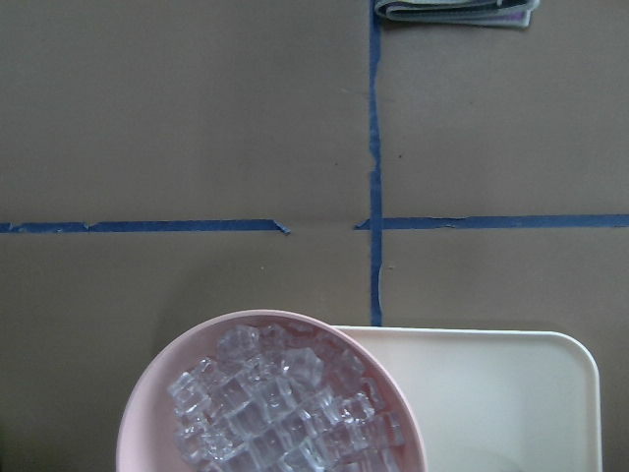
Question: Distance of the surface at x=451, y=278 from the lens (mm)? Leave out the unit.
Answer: 378

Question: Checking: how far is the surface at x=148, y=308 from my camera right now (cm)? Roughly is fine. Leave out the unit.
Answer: 42

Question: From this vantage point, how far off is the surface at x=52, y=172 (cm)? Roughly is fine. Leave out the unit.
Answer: 44

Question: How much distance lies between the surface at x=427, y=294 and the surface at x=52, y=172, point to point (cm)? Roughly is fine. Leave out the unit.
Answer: 37

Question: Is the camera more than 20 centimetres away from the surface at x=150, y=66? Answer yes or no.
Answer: Yes.

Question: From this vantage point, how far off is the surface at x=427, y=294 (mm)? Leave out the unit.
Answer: 380

